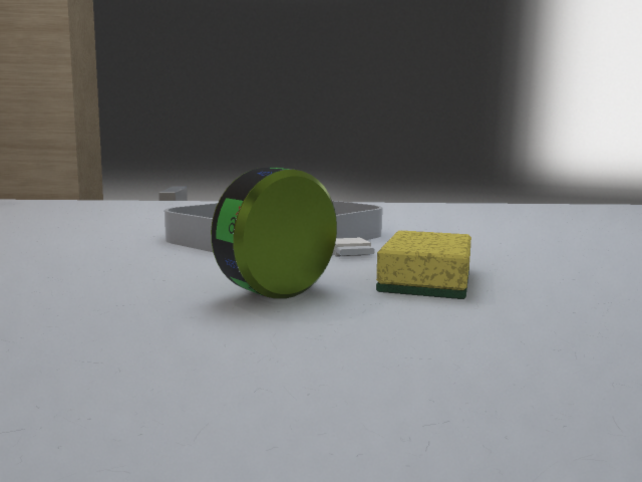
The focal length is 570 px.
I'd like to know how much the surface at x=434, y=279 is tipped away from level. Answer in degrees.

90

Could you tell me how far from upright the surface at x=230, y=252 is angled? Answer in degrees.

10

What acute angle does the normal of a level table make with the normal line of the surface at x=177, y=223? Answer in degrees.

90

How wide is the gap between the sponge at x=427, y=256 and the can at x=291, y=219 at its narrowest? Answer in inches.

1

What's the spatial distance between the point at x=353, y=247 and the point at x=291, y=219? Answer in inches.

6

